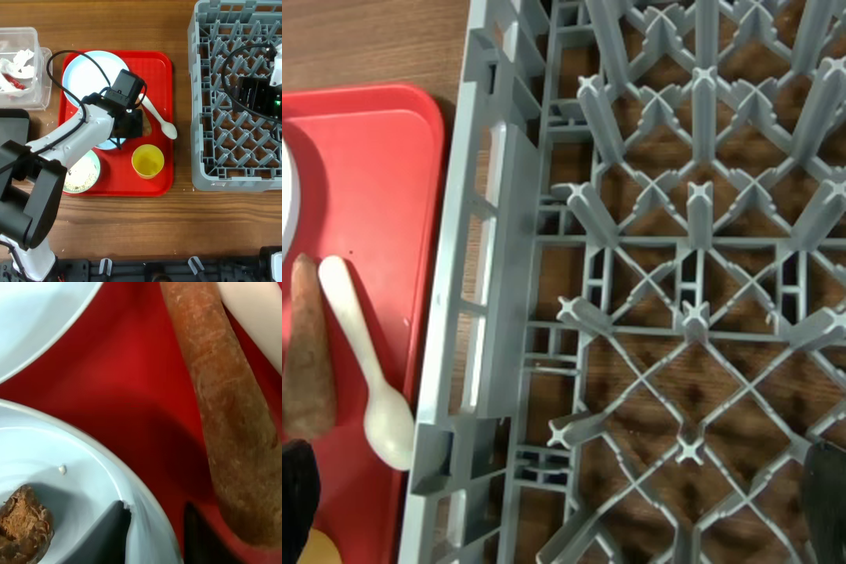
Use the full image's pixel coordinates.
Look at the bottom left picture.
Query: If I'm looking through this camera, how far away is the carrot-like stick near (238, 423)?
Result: 3.5 inches.
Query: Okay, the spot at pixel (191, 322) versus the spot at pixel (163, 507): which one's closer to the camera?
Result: The spot at pixel (191, 322).
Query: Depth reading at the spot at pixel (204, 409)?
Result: 3.7 inches.
